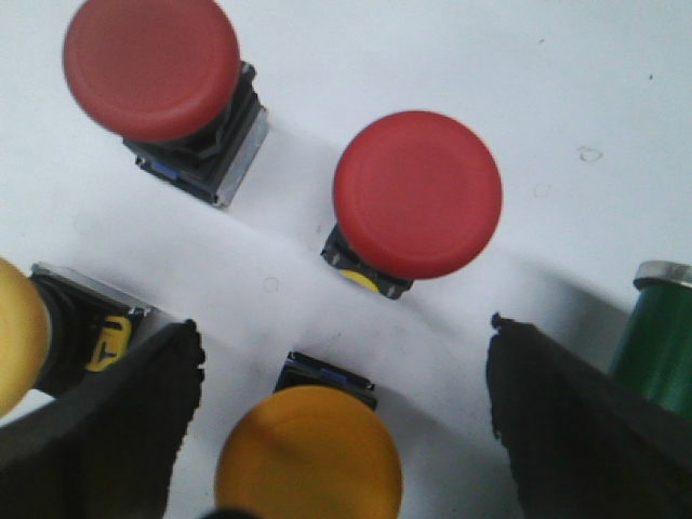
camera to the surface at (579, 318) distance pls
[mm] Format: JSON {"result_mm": 191}
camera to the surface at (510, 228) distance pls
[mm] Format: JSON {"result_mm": 195}
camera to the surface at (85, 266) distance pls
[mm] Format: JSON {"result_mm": 183}
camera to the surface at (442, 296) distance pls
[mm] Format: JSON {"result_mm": 190}
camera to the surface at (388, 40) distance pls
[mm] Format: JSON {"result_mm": 202}
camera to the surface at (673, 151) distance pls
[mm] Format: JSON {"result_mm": 203}
